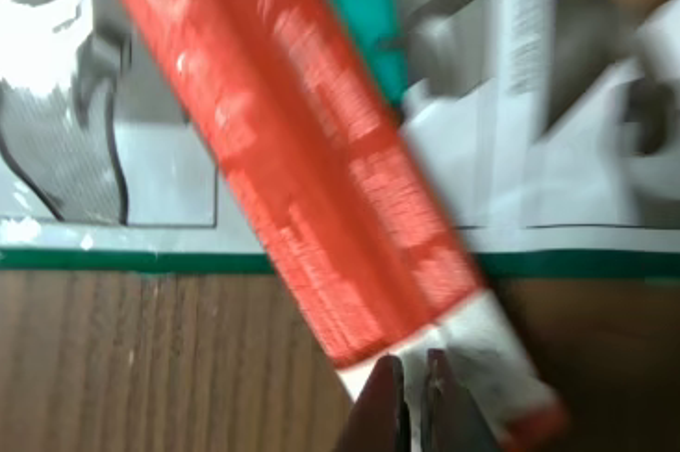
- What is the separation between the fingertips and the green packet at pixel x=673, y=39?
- 7.9 centimeters
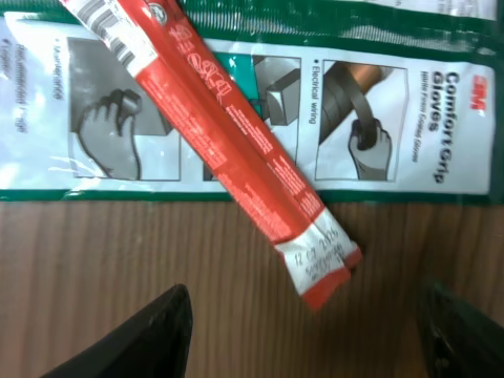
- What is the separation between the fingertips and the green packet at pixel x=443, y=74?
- 12.2 centimeters
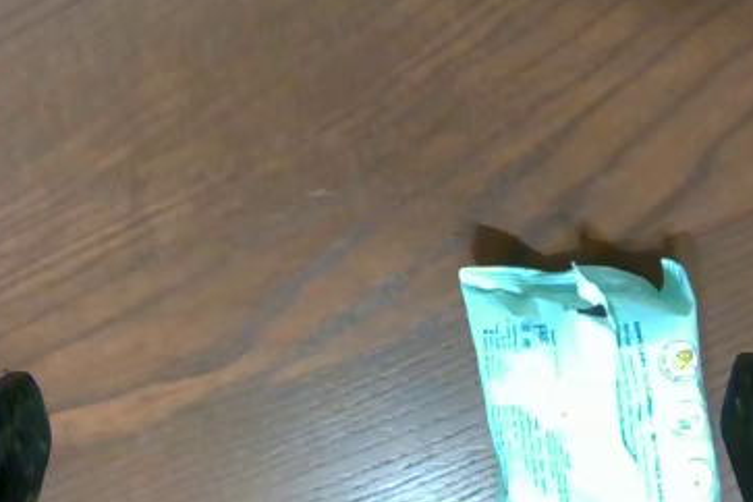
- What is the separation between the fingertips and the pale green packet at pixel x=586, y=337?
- 14.3 centimeters
